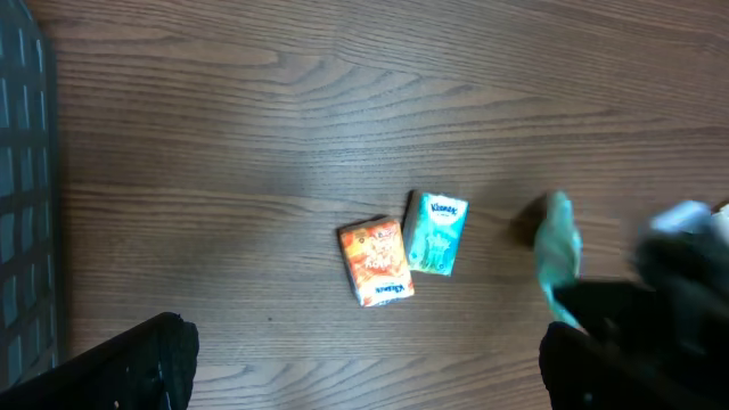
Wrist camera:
Tell me the distance between the surface at 50,355 and the surface at 193,60. (in inches)
10 inches
Tell me the distance between the surface at 693,98 and the surface at 598,191. (in inches)
7 inches
Tell me the distance between the surface at 706,58 and the surface at 350,34. (in inches)
17 inches
Report the depth value at the surface at 706,58. (in inches)
17 inches
